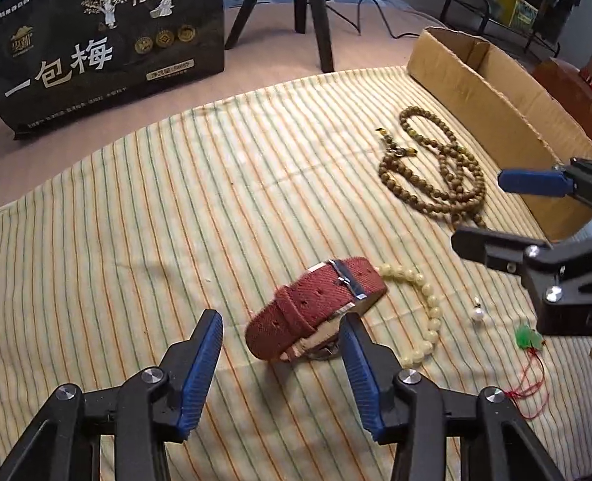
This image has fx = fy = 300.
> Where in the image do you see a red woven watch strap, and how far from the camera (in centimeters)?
x=312, y=310, 10.2 centimetres
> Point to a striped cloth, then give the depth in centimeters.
x=83, y=252, 15.0 centimetres
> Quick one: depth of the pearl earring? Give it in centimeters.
15.8 centimetres
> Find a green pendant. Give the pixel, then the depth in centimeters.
x=528, y=338, 15.8 centimetres
